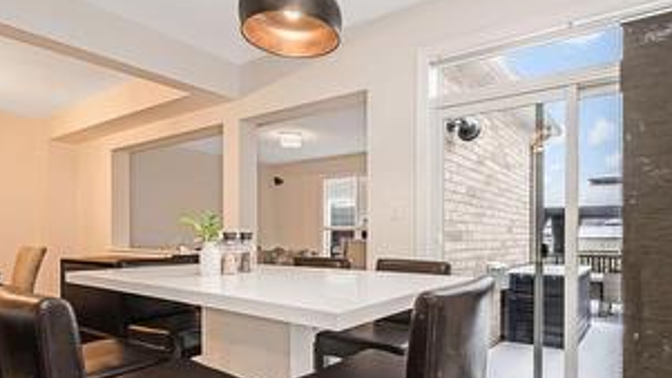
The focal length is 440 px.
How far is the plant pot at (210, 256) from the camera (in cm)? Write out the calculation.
Edges: (210, 240), (210, 276)
Real span ≈ 15.1 cm
Span in the image = 276 - 240 = 36 px
Distance = focal length · real span / span in the image = 440 · 15.1 / 36 = 184.6 cm
